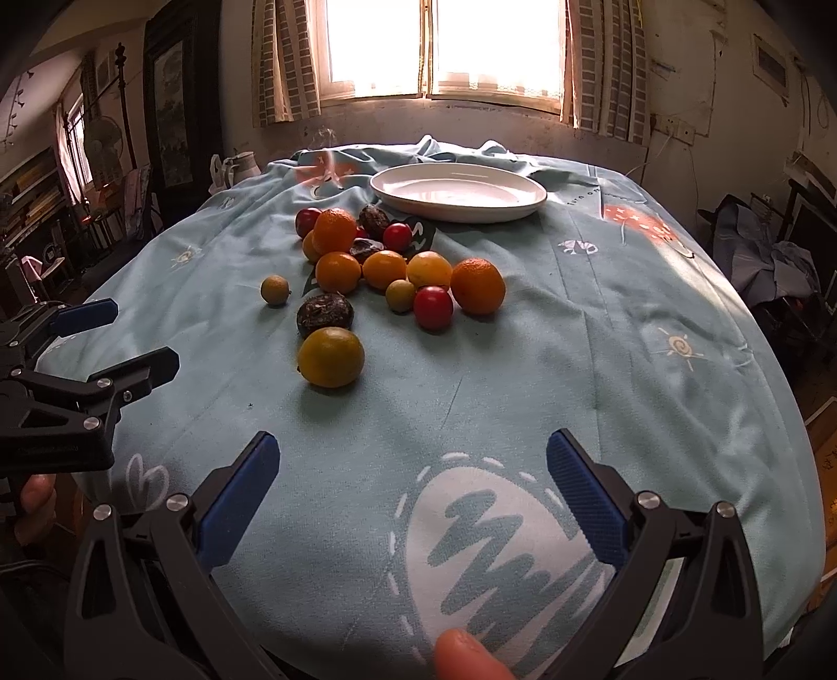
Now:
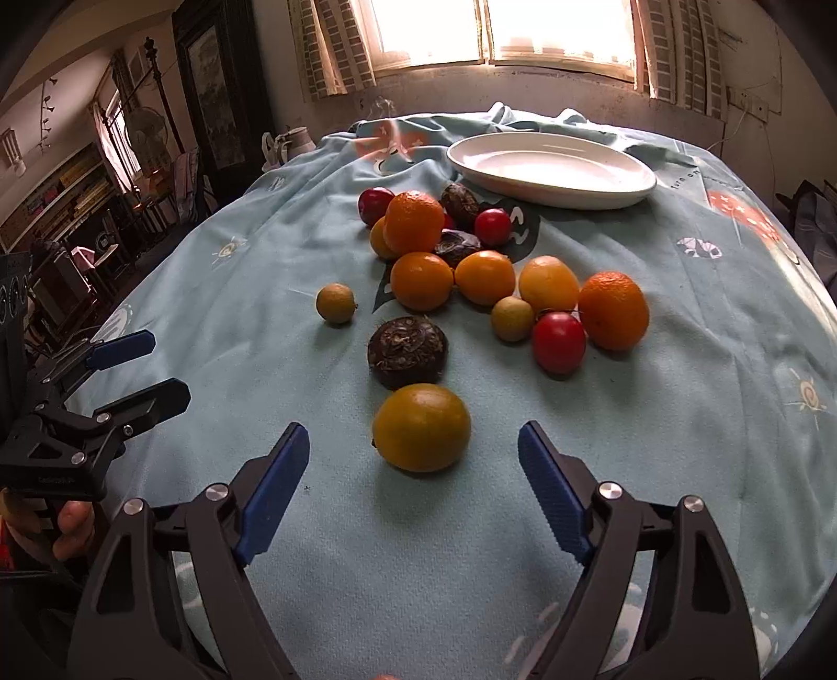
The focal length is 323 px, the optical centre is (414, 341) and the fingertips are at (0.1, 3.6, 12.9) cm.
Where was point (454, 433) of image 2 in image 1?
[351, 353]
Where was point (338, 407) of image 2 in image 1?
[274, 356]
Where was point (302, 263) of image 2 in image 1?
[248, 266]
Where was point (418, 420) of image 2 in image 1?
[326, 345]
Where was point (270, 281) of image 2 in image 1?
[222, 279]
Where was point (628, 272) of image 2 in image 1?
[495, 262]
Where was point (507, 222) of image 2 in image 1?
[408, 233]
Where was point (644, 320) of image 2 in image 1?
[499, 290]
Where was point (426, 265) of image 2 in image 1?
[340, 260]
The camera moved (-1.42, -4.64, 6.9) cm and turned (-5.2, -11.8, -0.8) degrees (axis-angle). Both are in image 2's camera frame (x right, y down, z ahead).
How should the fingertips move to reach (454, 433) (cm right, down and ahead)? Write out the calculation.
Same point in image 1: (351, 353)
Lens distortion: small
Corrected for the turn = (351, 353) rotated by (5.2, 11.8, 0.8) degrees = (418, 323)
Disparity in y = 323 - 433 = -110 px
Pixels from centre = 323 - 341 = -18 px
Depth = (focal length · move down - pixels from centre · move ahead) / disparity = (323 · (-4.64) - (-18) · 6.9) / (-110) = (-1498.72 - (-124.2)) / (-110) = -1374.52 / (-110) = 12.5 cm
Right of the camera = (x - centre x) · depth / focal length = (454 - 414) · 12.5 / 323 = 1.5 cm
Down from the camera = (y - centre y) · depth / focal length = (433 - 341) · 12.5 / 323 = 3.6 cm
From the fingertips = (right, down, depth) - fingertips = (1.5, 3.6, 12.5) - (0.1, 3.6, 12.9) = (1.4, 0.0, -0.4) cm
Between the fingers? yes
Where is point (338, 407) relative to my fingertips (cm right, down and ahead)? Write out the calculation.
Same point in image 1: (274, 356)
Lens distortion: small
Corrected for the turn = (274, 356) rotated by (5.2, 11.8, 0.8) degrees = (348, 325)
Disparity in y = 325 - 407 = -82 px
Pixels from centre = 325 - 341 = -16 px
Depth = (focal length · move down - pixels from centre · move ahead) / disparity = (323 · (-4.64) - (-16) · 6.9) / (-82) = (-1498.72 - (-110.4)) / (-82) = -1388.32 / (-82) = 16.9 cm
Right of the camera ≈ -4.1 cm
Down from the camera ≈ 3.6 cm
From the fingertips = (right, down, depth) - fingertips = (-4.1, 3.6, 16.9) - (0.1, 3.6, 12.9) = (-4.2, 0.0, 4.0) cm
Between the fingers? no
